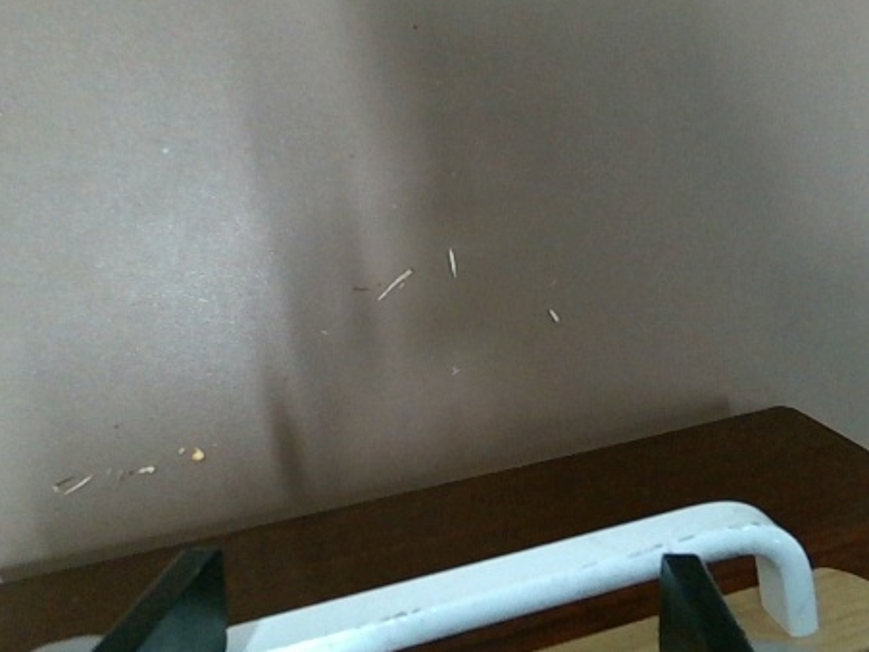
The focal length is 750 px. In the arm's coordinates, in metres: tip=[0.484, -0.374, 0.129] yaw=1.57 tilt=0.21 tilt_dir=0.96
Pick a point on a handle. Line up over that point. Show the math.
Handle: at (541, 591)
Where the gripper would land: (441, 572)
Offset right in the image ≈ 0.021 m
Offset up in the image ≈ -0.003 m
Image right, in the arm's axes = (cos(yaw), sin(yaw)) = (cos(1.57), sin(1.57)) = (0.001, 1.000)
Image up, in the arm's axes = (-sin(yaw), cos(yaw)) = (-1.000, 0.001)
Move = offset right × image right + offset up × image up = 0.021 × (0.001, 1.000) + (-0.003) × (-1.000, 0.001) = (0.003, 0.021) m
Target = tip + move = (0.484, -0.374) + (0.003, 0.021) = (0.487, -0.353) m
Distance to move = √(0.003² + 0.021²) = 0.021 m
Lined up before moving (within 0.02 m)? 0.021 ≥ 0.02, so no
